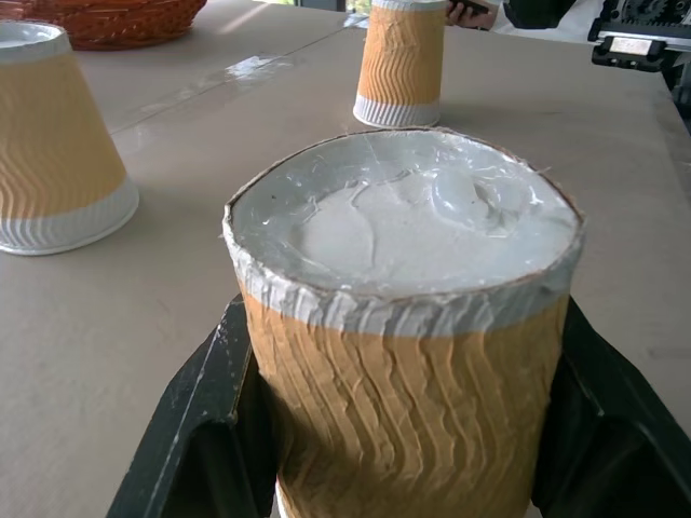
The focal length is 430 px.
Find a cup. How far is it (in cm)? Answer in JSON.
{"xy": [68, 194], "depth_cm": 18.8}
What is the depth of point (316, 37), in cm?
52.7
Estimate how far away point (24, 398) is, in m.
0.142
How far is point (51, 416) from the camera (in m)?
0.138
